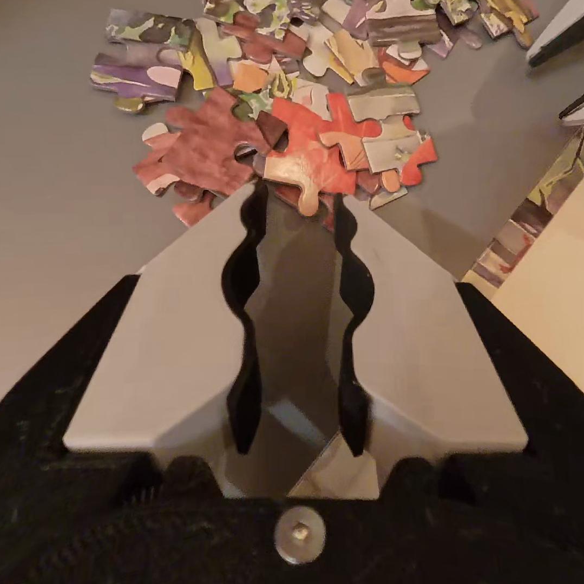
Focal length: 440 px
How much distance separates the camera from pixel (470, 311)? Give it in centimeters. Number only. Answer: 8.7
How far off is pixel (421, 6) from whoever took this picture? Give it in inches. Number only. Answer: 6.5
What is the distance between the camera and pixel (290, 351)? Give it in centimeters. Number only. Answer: 15.0
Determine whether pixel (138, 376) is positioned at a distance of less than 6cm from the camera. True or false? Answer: false
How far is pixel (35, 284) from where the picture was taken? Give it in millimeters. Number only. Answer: 142
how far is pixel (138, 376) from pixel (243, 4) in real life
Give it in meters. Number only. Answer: 0.147
